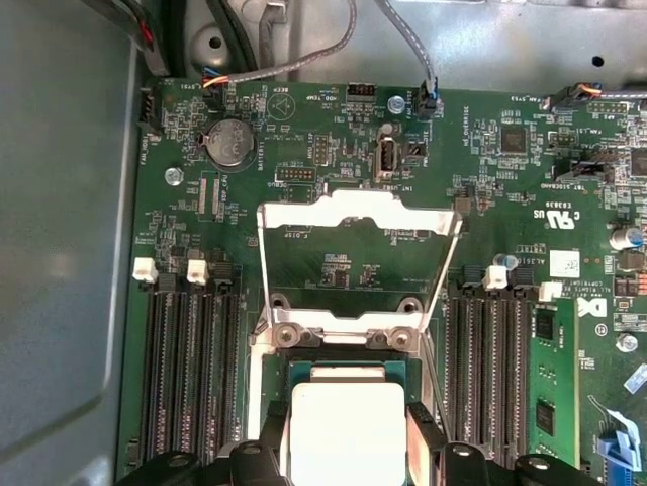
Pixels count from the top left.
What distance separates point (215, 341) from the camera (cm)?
Roughly 16 centimetres
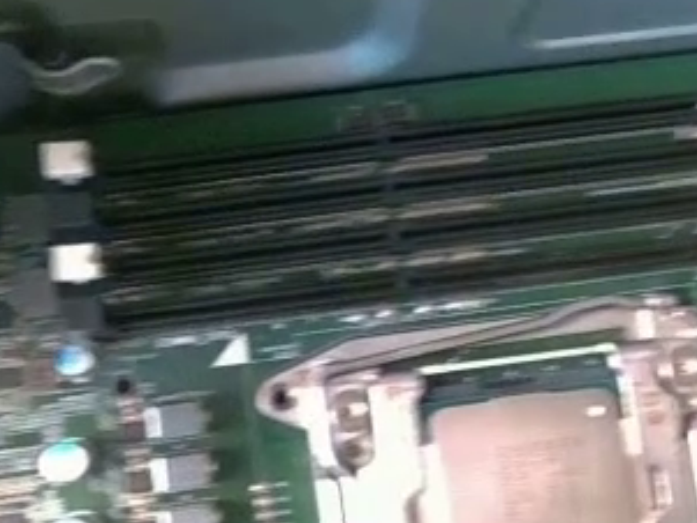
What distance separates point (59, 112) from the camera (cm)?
Roughly 19 centimetres
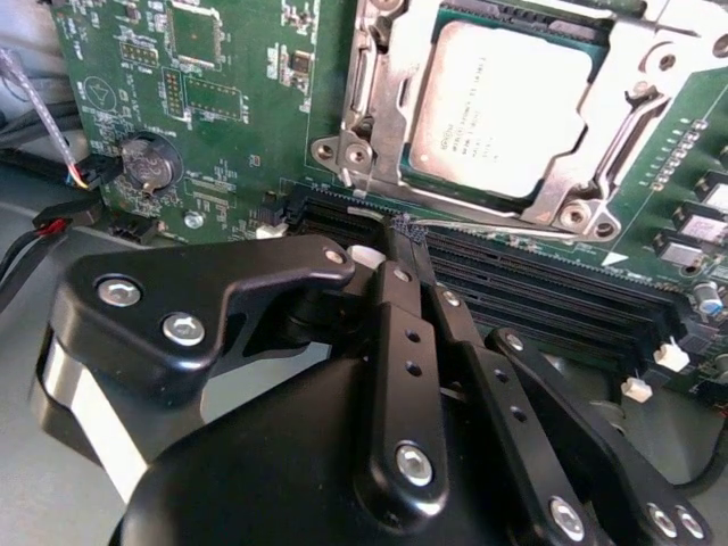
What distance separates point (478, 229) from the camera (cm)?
Roughly 15 centimetres
